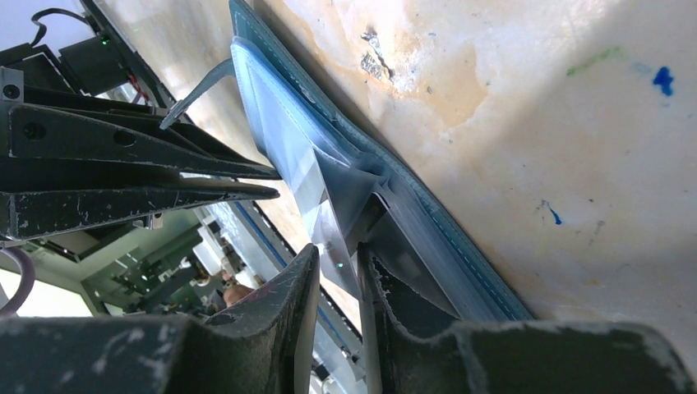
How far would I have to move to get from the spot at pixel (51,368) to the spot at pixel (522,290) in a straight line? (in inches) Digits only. 4.1
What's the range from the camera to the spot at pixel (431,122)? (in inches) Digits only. 3.6
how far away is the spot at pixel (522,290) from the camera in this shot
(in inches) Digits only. 3.9
